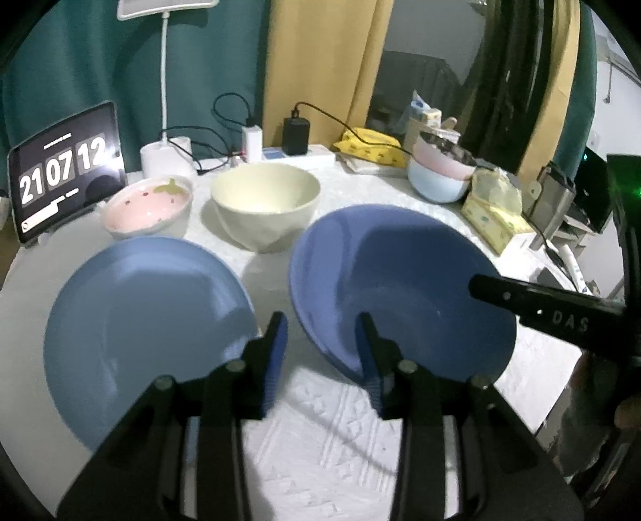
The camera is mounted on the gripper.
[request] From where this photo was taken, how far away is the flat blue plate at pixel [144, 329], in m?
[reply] Around 0.166 metres
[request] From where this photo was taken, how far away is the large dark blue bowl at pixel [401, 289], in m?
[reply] Around 0.225 metres
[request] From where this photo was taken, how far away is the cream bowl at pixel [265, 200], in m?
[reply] Around 0.307 metres
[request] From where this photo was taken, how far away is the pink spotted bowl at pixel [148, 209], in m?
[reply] Around 0.265 metres
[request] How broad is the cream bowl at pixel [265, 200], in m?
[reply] Around 0.104 metres
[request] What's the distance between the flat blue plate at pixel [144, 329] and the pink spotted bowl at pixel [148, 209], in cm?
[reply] Around 17.7 centimetres
